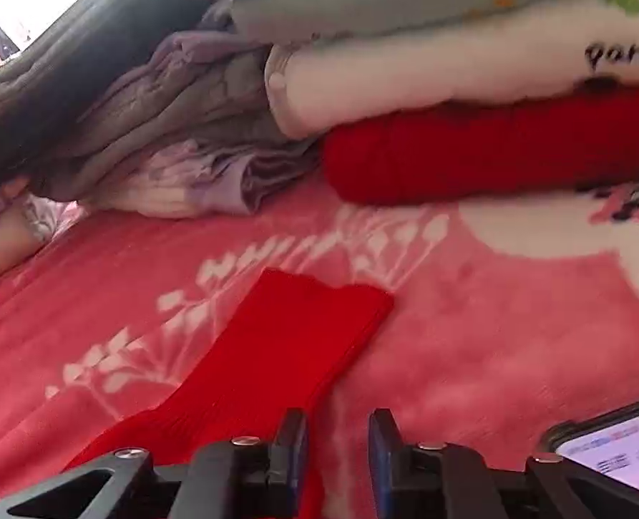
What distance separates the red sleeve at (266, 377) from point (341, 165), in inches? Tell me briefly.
The distance separating the red sleeve at (266, 377) and point (341, 165) is roughly 4.7 inches.

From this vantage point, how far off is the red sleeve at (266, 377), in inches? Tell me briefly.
The distance between the lens and the red sleeve at (266, 377) is 7.5 inches.

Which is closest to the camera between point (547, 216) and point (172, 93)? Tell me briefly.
Of point (547, 216) and point (172, 93), the shallower in depth is point (547, 216).

